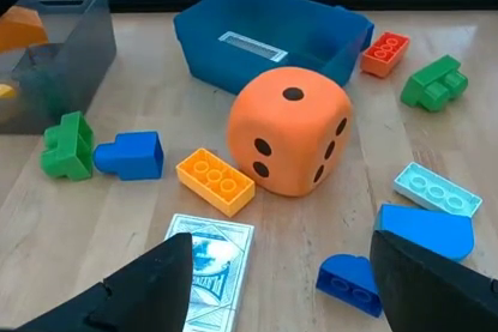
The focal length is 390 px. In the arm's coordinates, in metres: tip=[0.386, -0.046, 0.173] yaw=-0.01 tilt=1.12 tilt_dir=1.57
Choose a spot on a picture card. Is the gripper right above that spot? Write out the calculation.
Picture card: pixel (213, 271)
Spot straight below the gripper: below the picture
Error right in the picture ≈ -0.035 m
Error up in the picture ≈ 0.081 m
Picture right, in the arm's axes = (cos(yaw), sin(yaw)) = (cos(-0.01), sin(-0.01)) = (1.000, -0.010)
Picture up, in the arm's axes = (-sin(yaw), cos(yaw)) = (0.010, 1.000)
Move = error right · picture right + error up · picture up = -0.035 · (1.000, -0.010) + 0.081 · (0.010, 1.000) = (-0.034, 0.081) m
New position = tip + move = (0.386, -0.046) + (-0.034, 0.081) = (0.352, 0.035) m
Length of the move = √((-0.034)² + 0.081²) = 0.088 m
Lined up (within 0.02 m)? 0.088 ≥ 0.02, so no
